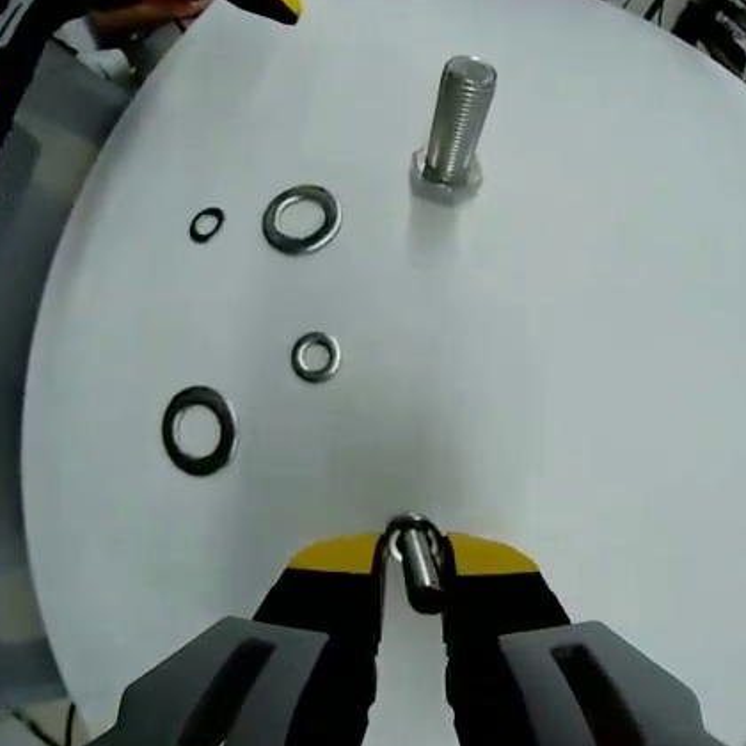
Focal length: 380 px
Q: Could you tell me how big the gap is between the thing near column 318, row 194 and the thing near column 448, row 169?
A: 0.034 m
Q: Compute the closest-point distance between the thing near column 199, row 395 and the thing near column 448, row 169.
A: 0.119 m
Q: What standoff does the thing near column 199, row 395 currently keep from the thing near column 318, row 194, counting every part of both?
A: 0.063 m
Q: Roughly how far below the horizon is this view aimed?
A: 81 deg
